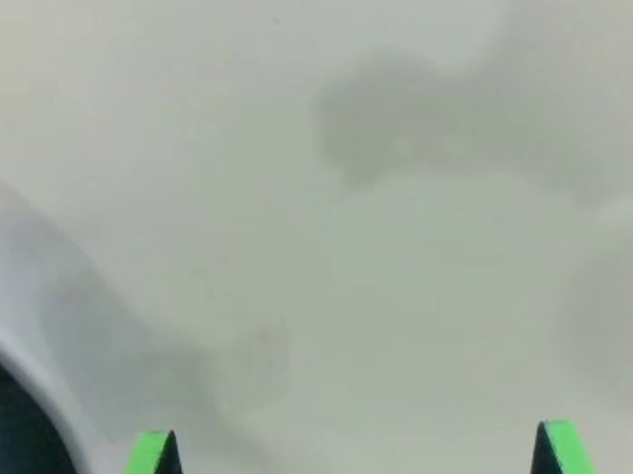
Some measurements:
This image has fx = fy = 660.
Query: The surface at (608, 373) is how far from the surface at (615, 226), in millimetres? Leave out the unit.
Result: 75
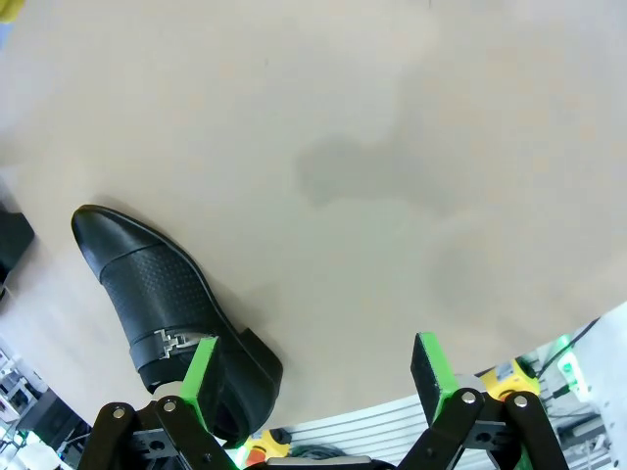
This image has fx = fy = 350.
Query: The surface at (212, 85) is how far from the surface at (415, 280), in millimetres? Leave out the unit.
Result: 218
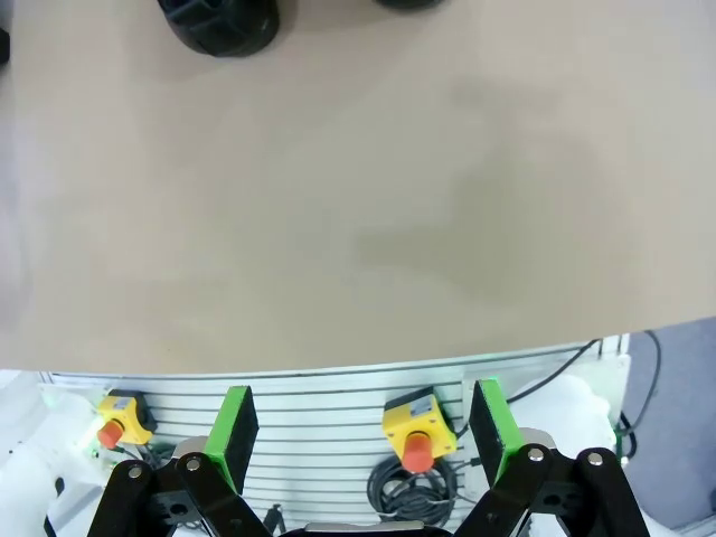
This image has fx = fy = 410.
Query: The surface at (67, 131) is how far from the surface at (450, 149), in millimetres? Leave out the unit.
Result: 361
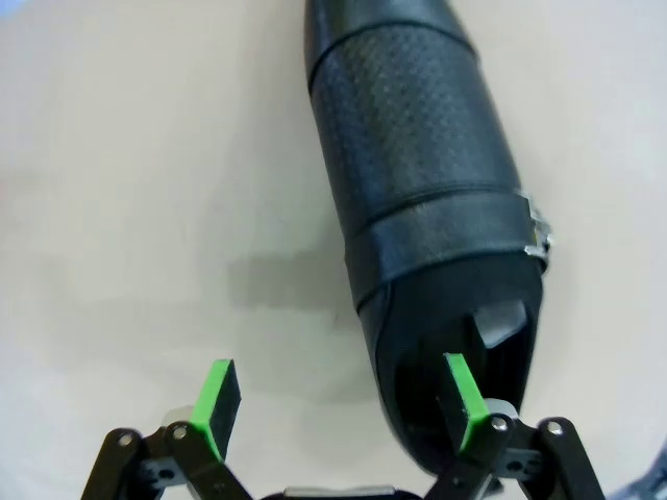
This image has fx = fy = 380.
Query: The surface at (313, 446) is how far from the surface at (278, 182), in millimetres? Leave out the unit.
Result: 185
